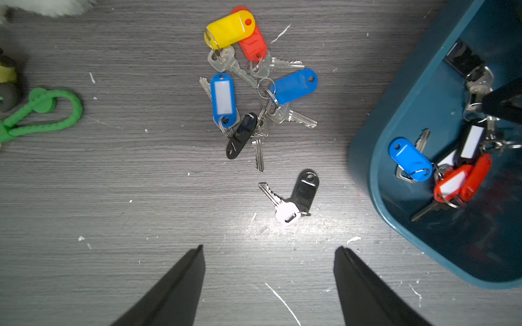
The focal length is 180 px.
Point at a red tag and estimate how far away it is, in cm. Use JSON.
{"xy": [252, 44], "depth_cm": 16.9}
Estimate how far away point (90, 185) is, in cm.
19.1
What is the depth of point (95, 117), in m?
0.18
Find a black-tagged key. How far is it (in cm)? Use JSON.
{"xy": [245, 129], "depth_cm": 17.1}
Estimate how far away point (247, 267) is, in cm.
20.4
